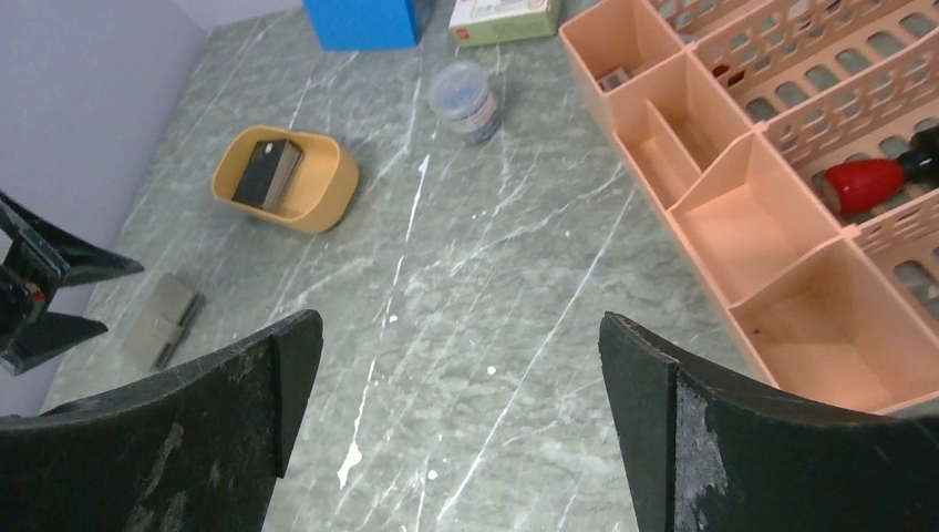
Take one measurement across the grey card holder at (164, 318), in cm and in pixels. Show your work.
Actual size ~ 11.0 cm
Edges: (138, 365), (183, 283)
Apparent size = sqrt((183 - 138)**2 + (365 - 283)**2) = 94 px
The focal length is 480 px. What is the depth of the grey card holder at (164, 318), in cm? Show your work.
Depth = focal length * actual size / apparent size = 480 * 11.0 / 94 = 56.2 cm
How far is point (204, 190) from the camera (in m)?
0.650
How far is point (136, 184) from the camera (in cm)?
73.7
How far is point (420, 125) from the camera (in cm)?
52.7
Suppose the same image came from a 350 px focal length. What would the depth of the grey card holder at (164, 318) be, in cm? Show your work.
Depth = focal length * actual size / apparent size = 350 * 11.0 / 94 = 41.0 cm
